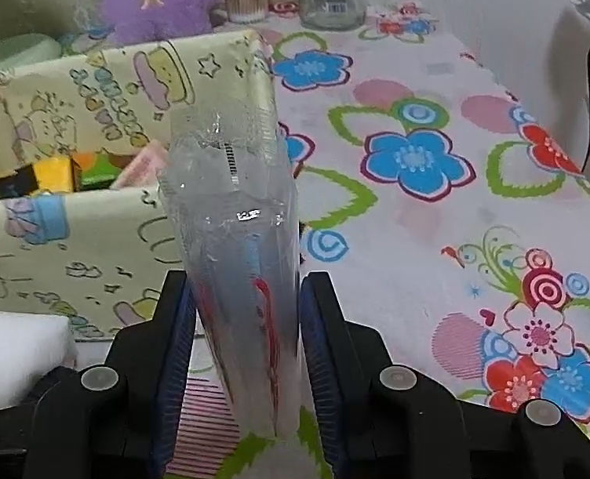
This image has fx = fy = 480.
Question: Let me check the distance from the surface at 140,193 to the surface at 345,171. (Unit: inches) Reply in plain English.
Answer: Close to 7.3 inches.

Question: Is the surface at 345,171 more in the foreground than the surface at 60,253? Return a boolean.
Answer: false

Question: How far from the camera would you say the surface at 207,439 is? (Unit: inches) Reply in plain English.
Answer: It's roughly 7.9 inches from the lens.

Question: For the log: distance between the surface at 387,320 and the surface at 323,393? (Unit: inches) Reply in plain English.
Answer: Estimated: 6.2 inches.

